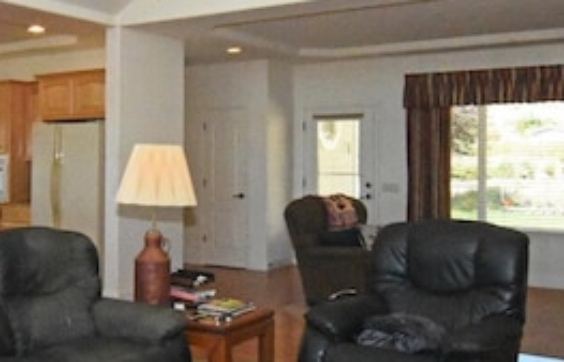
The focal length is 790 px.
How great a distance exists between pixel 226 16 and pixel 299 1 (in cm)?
71

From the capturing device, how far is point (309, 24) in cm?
708

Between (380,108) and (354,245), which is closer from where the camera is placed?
(354,245)

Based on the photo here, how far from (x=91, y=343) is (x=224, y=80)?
227 inches

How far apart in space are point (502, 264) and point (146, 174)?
6.30ft

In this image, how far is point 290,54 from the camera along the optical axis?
8.65m

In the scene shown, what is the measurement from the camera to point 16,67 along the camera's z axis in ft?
27.2

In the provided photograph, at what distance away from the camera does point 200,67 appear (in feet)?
30.4

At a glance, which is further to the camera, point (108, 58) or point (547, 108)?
point (547, 108)

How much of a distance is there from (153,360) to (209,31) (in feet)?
11.8

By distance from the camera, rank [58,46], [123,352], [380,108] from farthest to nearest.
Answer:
[380,108] > [58,46] > [123,352]

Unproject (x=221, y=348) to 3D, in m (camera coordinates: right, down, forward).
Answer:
(-0.32, 0.87, 4.10)

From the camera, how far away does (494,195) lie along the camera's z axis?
868 centimetres

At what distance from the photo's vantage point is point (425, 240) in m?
4.54

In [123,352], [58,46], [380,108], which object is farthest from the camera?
[380,108]

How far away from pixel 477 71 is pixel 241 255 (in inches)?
128

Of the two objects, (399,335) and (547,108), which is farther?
(547,108)

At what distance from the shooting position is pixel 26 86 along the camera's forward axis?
26.5 ft

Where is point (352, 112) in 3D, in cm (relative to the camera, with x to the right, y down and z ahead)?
(79, -80, 928)

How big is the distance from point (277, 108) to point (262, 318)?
5.07m

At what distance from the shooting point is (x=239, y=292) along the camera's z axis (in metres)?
7.60

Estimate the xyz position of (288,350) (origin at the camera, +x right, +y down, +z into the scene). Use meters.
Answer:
(0.03, 1.16, 5.51)

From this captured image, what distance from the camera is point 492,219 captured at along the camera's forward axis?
8.71 meters
